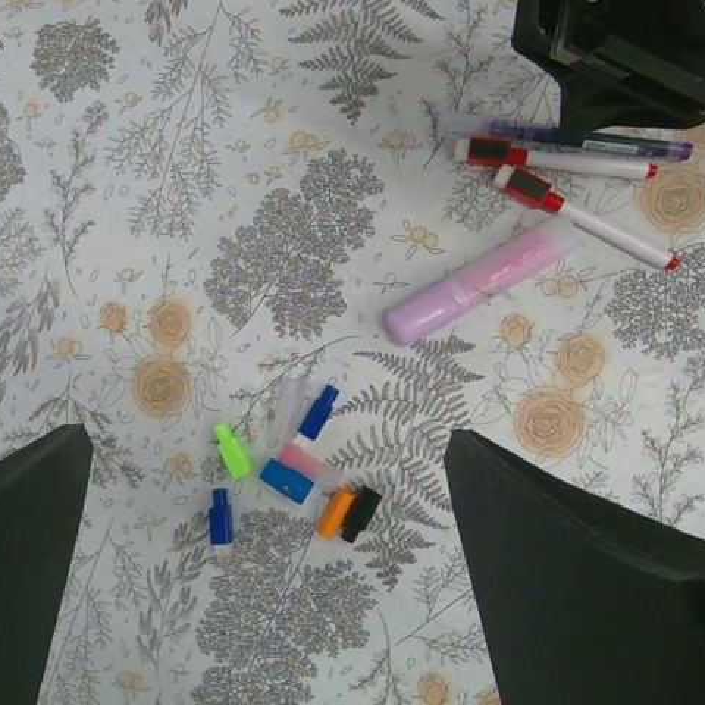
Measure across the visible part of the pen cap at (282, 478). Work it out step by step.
Actual size ≈ 3.2 cm
Opposite edges: (263, 467), (309, 494)
Apparent size = √((309 - 263)² + (494 - 467)²) = 53 px
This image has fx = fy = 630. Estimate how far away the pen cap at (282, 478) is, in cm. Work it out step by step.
Depth = focal length · actual size / apparent size = 630 · 3.2 / 53 = 38.0 cm
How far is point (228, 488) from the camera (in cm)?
39.8
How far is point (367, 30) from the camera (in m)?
0.390
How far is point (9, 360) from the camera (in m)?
0.426
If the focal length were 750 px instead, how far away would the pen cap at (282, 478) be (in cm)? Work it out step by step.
Depth = focal length · actual size / apparent size = 750 · 3.2 / 53 = 45.3 cm
